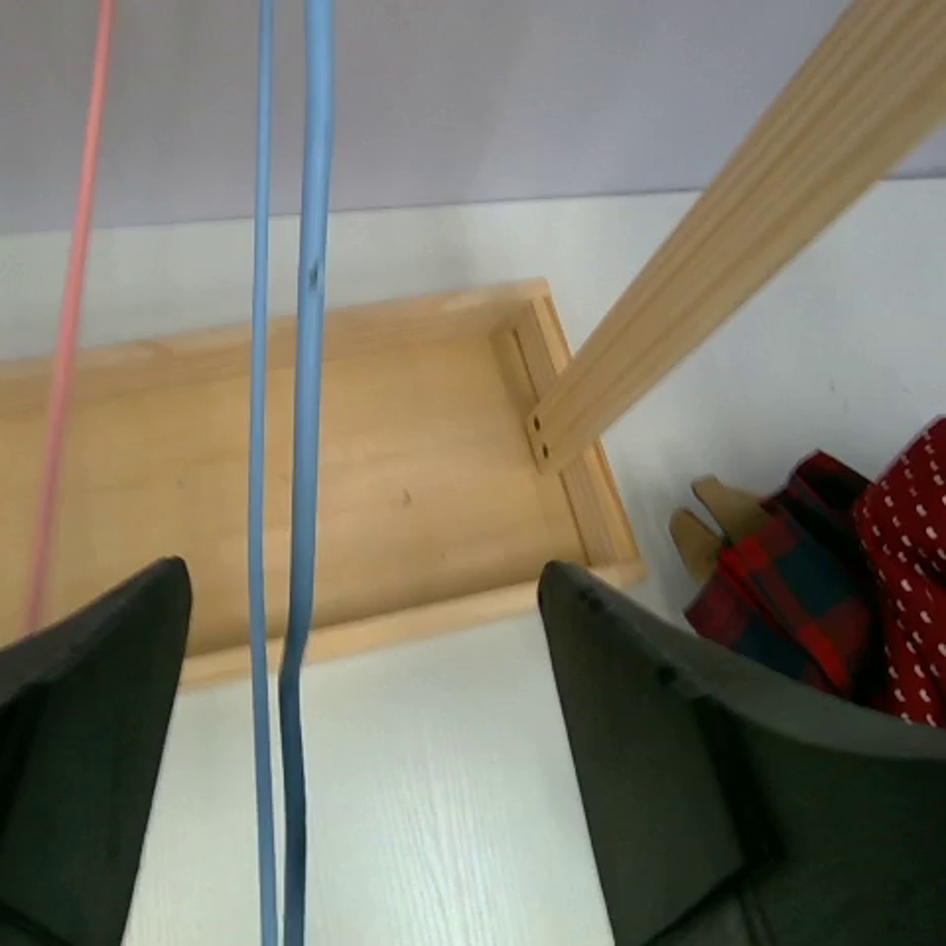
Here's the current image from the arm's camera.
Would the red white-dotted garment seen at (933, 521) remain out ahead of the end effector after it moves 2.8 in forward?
yes
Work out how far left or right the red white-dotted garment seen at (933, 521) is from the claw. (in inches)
Close to 11.5 in right.
